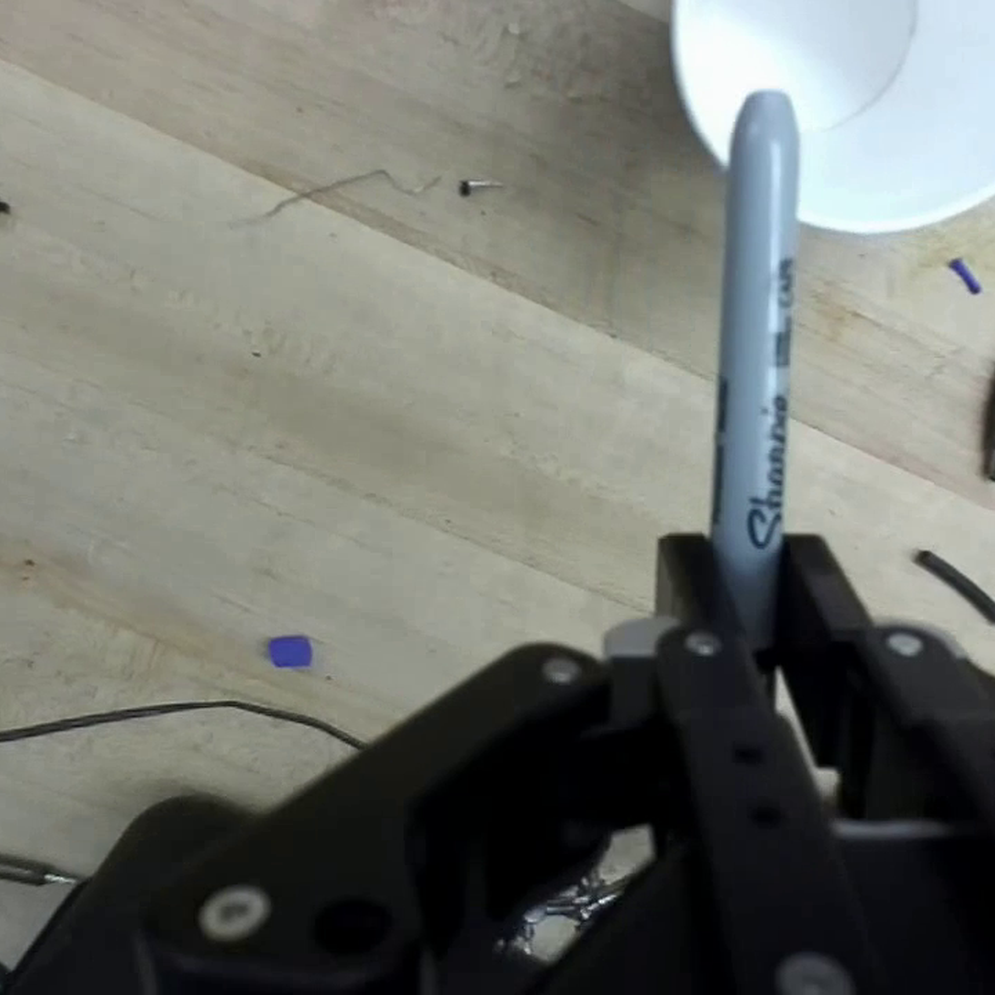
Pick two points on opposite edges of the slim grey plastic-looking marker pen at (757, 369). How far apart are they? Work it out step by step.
True size ≈ 1.1 cm
Edges: (719, 368), (789, 371)
Size in pixels = √((789 - 719)² + (371 - 368)²) = 70 px
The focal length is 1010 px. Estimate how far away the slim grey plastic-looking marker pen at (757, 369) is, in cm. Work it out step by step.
Distance from the camera = focal length × true size / size in pixels = 1010 × 1.1 / 70 = 15.9 cm
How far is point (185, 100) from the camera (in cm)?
31.6
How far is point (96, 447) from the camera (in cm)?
36.6
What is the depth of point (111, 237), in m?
0.334
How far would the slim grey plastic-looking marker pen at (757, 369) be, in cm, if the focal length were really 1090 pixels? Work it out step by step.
Distance from the camera = focal length × true size / size in pixels = 1090 × 1.1 / 70 = 17.1 cm
